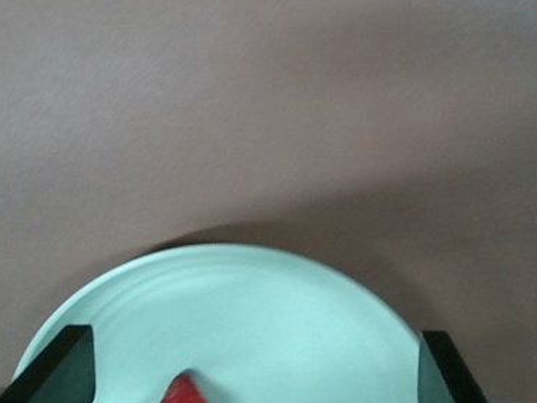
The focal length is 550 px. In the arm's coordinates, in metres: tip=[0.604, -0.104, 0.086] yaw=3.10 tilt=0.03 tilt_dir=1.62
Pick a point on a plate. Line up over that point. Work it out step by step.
Plate: pixel (302, 318)
Where the gripper would land: (268, 272)
Offset right in the picture: about 0.015 m
Offset up in the picture: about -0.023 m
Picture right, in the arm's axes = (cos(yaw), sin(yaw)) = (cos(3.10), sin(3.10)) = (-0.999, 0.042)
Picture up, in the arm's axes = (-sin(yaw), cos(yaw)) = (-0.042, -0.999)
Move = offset right * picture right + offset up * picture up = 0.015 * (-0.999, 0.042) + (-0.023) * (-0.042, -0.999) = (-0.014, 0.024) m
Goal = tip + move = (0.604, -0.104) + (-0.014, 0.024) = (0.590, -0.080) m
Distance to move = sqrt((-0.014)^2 + 0.024^2) = 0.028 m
Lined up before moving (within 0.02 m)? 0.028 >= 0.02, so no
